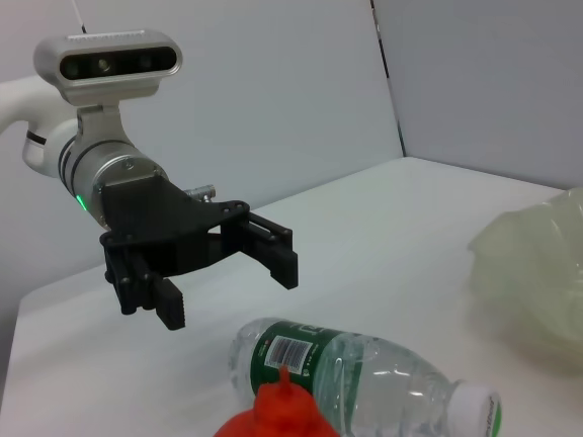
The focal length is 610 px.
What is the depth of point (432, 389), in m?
0.333
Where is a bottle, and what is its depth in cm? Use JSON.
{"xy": [375, 388], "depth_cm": 34.5}
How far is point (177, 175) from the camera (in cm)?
88.3
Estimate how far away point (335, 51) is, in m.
0.908
